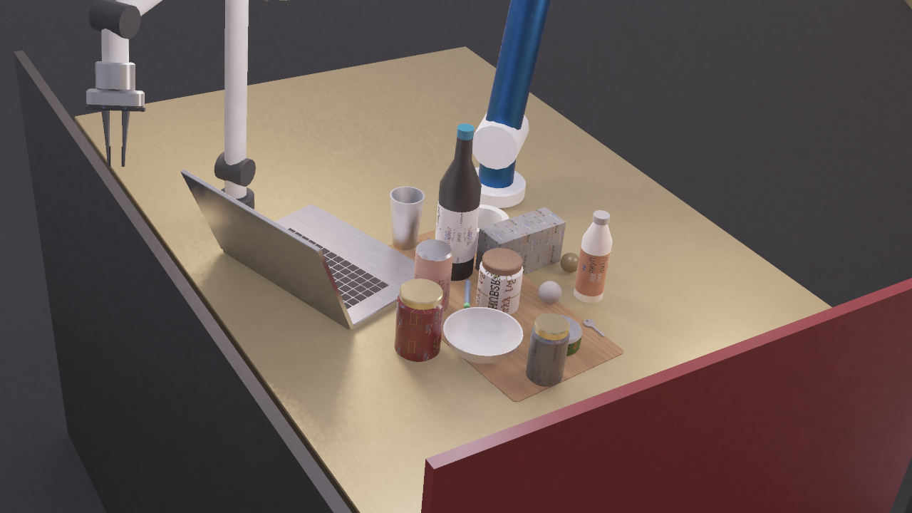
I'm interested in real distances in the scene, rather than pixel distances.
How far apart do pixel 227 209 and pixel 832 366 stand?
1.026 meters

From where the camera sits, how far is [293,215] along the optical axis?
90.42 inches

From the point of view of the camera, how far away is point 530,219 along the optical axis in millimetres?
2200

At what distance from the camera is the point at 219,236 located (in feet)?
7.017

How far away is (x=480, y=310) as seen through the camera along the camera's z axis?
203.2 centimetres

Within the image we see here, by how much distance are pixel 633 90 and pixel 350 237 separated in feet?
10.185

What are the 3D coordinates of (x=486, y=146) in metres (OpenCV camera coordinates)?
(0.062, -0.221, 2.340)

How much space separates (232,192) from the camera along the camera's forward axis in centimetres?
228.3

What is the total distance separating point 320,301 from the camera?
6.613 feet

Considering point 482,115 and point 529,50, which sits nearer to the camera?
point 529,50

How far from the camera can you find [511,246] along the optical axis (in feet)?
7.030

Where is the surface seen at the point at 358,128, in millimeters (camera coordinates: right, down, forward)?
(-222, -292, 2653)

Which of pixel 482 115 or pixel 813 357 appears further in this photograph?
pixel 482 115

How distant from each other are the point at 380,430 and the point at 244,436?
0.754 feet

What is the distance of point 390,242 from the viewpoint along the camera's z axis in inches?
89.22

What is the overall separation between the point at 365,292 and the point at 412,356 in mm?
199

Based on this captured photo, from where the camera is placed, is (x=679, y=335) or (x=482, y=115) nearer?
(x=679, y=335)

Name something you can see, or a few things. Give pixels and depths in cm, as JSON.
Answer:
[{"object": "ball", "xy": [569, 262], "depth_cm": 220.1}, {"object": "jar", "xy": [419, 320], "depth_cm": 190.9}]
